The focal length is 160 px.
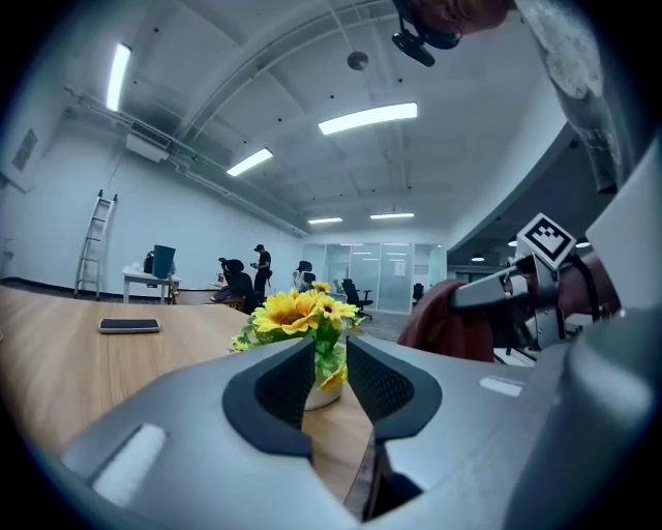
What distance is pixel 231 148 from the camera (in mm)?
2660

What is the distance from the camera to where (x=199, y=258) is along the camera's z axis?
2.915 meters

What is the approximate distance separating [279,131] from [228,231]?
2.620 m

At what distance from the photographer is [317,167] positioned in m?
3.410

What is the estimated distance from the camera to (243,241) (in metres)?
3.967

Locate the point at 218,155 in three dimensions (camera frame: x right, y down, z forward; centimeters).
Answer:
(-252.4, -242.4, 271.0)

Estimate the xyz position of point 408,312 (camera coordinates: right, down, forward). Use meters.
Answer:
(2.561, 1.641, 4.649)

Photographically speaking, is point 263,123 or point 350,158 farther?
point 350,158

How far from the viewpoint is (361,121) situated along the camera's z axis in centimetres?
142.3

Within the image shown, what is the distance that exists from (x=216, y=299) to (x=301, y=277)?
140.5 cm

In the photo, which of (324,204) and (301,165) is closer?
(301,165)

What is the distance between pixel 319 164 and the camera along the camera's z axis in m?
3.299

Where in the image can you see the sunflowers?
(301, 312)

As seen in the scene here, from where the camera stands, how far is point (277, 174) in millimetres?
3719

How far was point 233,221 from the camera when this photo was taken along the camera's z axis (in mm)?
3640

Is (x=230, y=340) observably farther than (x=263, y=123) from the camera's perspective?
No

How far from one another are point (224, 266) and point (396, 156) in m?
3.607

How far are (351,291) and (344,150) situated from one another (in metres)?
3.143
